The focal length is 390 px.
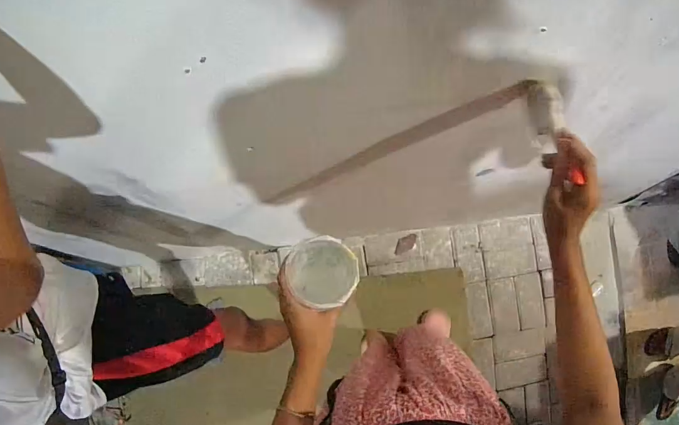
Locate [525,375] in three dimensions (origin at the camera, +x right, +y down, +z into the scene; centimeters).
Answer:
(70.1, 61.7, 124.7)

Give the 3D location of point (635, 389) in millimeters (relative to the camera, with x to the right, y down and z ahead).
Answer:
(1337, 802, 1225)

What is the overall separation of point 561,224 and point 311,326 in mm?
327

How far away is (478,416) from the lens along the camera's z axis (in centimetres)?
42.7

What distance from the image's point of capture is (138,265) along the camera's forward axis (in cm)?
152.7

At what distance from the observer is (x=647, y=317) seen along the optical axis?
1.286 metres

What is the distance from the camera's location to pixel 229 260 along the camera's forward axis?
147.2cm

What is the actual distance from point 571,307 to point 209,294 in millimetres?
1376

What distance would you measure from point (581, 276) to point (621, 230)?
1403 millimetres

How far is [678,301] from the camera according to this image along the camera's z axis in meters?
1.276

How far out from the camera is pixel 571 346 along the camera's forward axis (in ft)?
1.196

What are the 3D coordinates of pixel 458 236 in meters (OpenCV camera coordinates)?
(0.439, 0.086, 1.371)

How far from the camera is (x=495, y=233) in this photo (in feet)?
4.476

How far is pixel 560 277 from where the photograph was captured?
400 millimetres

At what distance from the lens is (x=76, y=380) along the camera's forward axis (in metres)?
0.447
